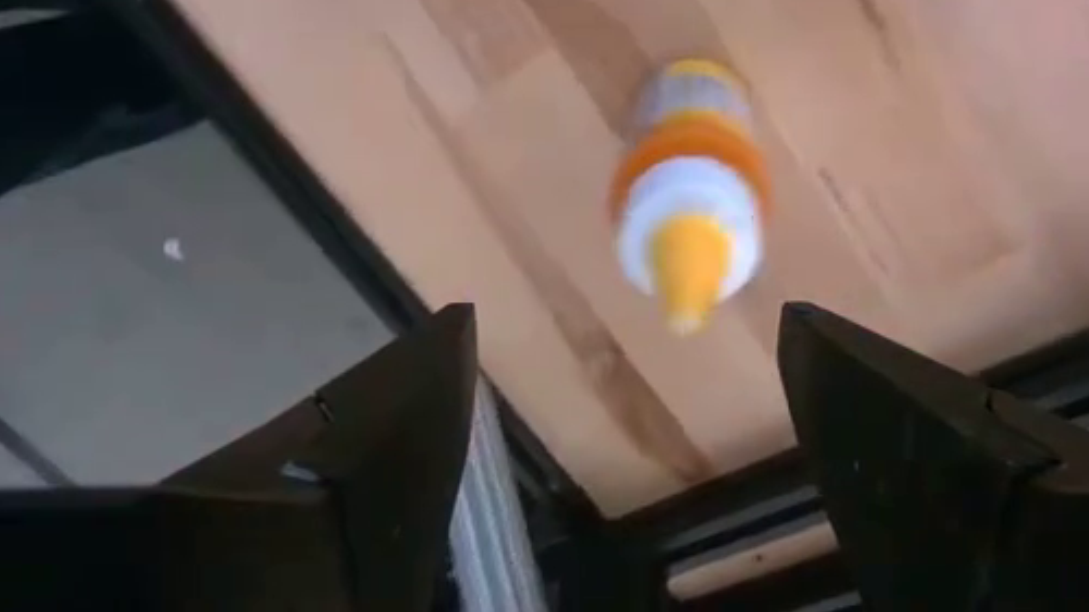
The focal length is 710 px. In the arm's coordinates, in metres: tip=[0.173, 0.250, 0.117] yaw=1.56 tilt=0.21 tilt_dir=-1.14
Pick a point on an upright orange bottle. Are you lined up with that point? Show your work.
Upright orange bottle: pixel (684, 203)
Spot straight below the gripper: (656, 279)
Error right in the picture ≈ 0.004 m
Error up in the picture ≈ 0.009 m
Picture right, in the arm's axes = (cos(yaw), sin(yaw)) = (cos(1.56), sin(1.56)) = (0.011, 1.000)
Picture up, in the arm's axes = (-sin(yaw), cos(yaw)) = (-1.000, 0.011)
Move = error right · picture right + error up · picture up = 0.004 · (0.011, 1.000) + 0.009 · (-1.000, 0.011) = (-0.009, 0.004) m
Target = tip + move = (0.173, 0.250) + (-0.009, 0.004) = (0.164, 0.254) m
Length of the move = √((-0.009)² + 0.004²) = 0.010 m
Lined up (within 0.02 m)? 0.010 < 0.02, so yes
